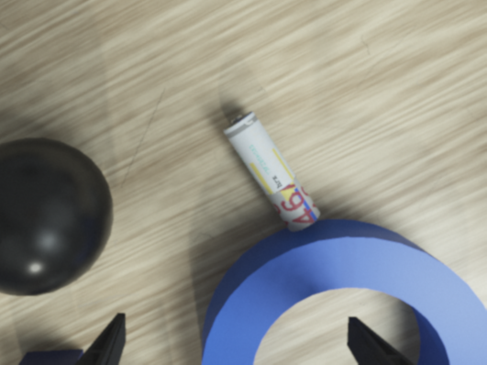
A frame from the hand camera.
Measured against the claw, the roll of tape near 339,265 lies right.
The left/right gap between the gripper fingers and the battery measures 14 millimetres right.
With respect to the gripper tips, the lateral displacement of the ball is 65 millimetres left.
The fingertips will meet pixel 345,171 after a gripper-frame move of 47 millimetres right, 56 millimetres up and 26 millimetres forward.
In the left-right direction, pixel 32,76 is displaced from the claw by 84 millimetres left.
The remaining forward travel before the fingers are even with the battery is 13 millimetres.
